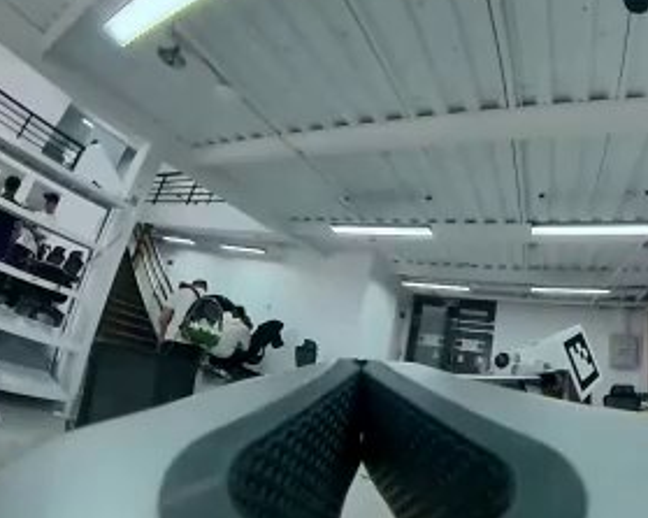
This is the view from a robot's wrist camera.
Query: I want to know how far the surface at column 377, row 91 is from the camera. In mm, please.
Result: Depth: 2227 mm.
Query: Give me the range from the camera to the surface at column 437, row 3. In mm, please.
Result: Somewhere near 1410 mm.
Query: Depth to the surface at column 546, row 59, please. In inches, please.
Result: Its depth is about 60.4 in.
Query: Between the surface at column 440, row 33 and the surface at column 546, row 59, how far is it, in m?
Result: That's roughly 0.650 m.
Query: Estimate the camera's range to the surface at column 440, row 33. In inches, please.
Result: Its depth is about 63.0 in.
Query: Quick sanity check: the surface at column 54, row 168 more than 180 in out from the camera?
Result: no
